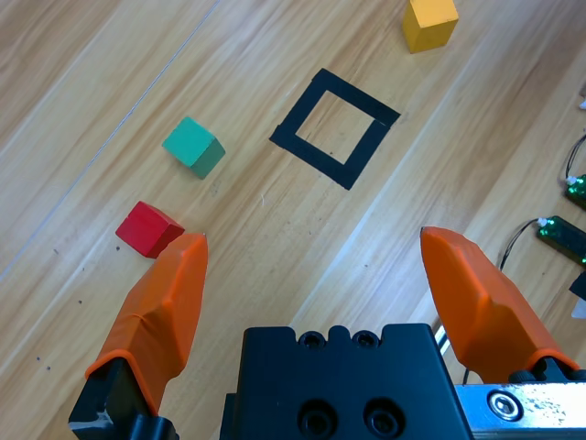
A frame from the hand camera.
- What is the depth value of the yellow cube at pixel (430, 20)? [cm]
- 35.9 centimetres
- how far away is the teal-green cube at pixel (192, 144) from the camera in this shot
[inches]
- 13.9 inches
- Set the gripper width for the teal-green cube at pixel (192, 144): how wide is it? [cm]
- 5.3 centimetres
